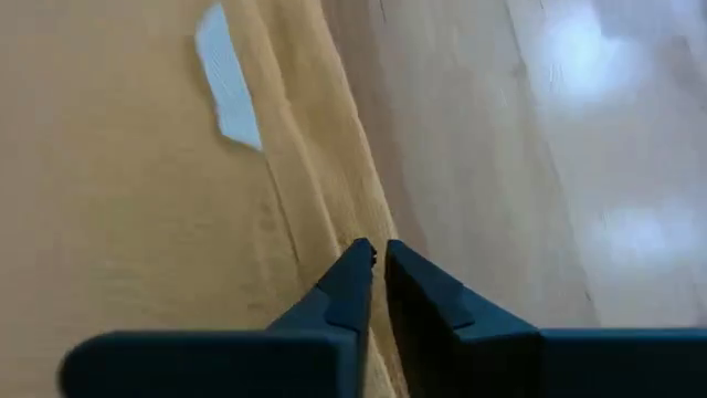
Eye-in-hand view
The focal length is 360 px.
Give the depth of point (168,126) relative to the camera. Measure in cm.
13.1 centimetres.
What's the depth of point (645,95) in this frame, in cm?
16.4 centimetres.
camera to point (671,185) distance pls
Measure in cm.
15.3 centimetres.
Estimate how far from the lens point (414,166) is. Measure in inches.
5.6 inches.
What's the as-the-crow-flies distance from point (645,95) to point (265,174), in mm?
175 millimetres.
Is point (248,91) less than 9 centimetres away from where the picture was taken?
No.
